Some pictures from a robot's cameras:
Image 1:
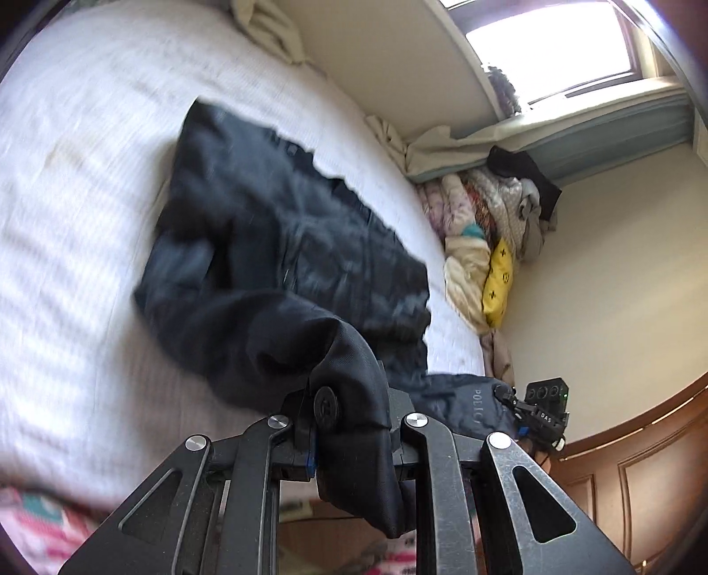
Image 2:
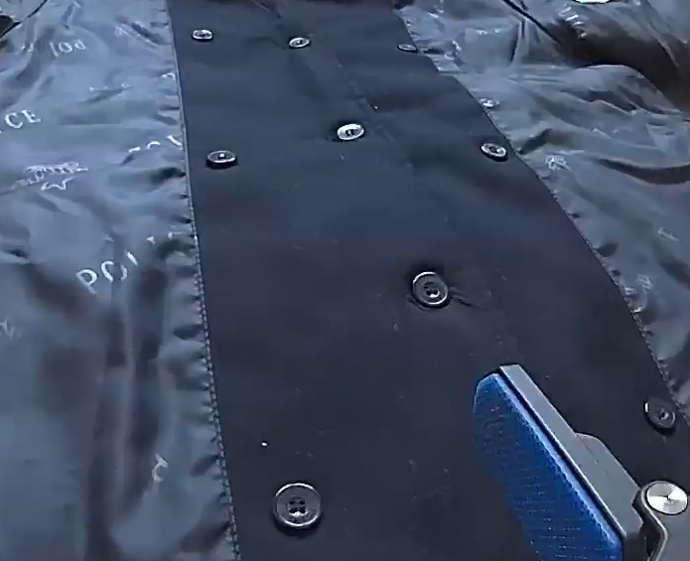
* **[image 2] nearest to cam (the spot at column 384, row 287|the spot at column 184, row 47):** the spot at column 384, row 287
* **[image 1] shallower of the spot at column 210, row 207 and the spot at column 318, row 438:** the spot at column 318, row 438
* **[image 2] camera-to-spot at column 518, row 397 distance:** 0.11 meters
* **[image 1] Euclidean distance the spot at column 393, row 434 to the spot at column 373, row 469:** 0.01 meters
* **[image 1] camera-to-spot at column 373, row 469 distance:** 0.07 meters
